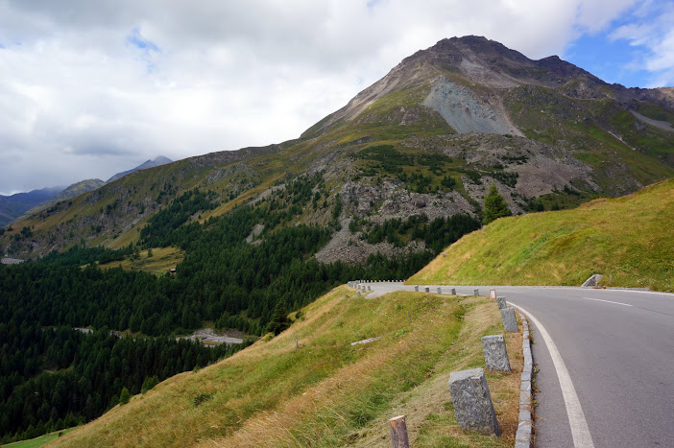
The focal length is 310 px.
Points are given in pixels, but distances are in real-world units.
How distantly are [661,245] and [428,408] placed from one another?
27.7 m

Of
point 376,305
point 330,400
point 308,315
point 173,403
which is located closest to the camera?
point 330,400

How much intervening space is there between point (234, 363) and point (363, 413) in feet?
87.1

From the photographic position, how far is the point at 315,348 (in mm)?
26062

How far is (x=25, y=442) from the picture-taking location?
66062 millimetres

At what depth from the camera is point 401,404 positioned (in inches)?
348

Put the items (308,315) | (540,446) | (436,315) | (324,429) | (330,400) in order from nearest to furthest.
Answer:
(540,446), (324,429), (330,400), (436,315), (308,315)

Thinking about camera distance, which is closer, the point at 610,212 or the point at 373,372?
the point at 373,372

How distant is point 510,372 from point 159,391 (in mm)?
33603

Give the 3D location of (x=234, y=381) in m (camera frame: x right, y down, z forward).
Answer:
(-8.61, 13.25, 26.50)

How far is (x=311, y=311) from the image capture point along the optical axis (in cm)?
5581

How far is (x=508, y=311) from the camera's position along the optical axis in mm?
12953

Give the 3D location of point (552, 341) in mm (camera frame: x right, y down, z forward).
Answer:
(7729, 4200, 11289)

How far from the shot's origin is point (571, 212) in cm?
3878

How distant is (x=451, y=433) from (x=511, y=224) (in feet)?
147

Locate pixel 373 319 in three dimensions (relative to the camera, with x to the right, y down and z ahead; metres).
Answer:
(3.35, 8.93, 29.28)

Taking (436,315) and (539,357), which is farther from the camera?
(436,315)

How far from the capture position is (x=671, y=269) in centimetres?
2144

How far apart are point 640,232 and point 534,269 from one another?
9382mm

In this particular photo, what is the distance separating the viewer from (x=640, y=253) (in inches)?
955

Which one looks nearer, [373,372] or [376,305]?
[373,372]

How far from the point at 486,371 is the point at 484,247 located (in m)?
40.4

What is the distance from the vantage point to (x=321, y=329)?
35281 millimetres
